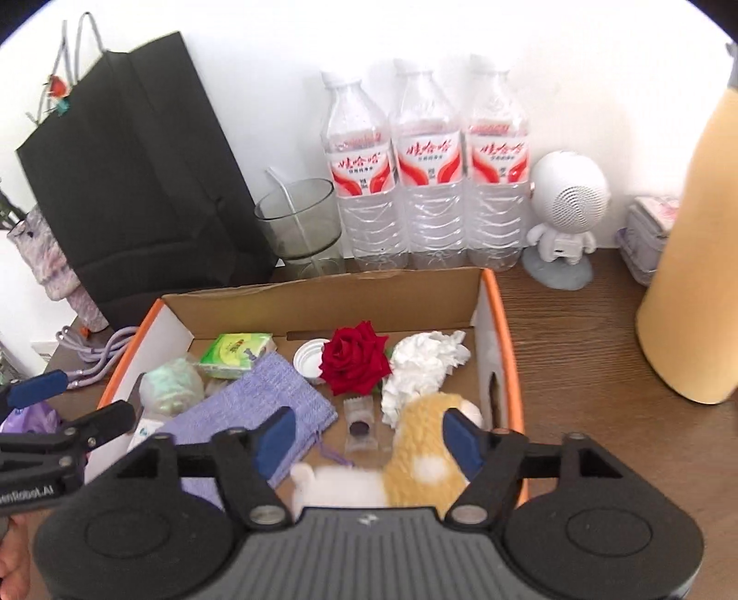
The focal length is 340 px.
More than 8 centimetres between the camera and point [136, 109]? Yep
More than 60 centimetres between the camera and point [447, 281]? Nope
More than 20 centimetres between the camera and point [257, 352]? Yep
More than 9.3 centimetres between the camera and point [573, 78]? Yep
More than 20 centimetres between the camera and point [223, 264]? Yep
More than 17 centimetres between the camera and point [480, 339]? Yep
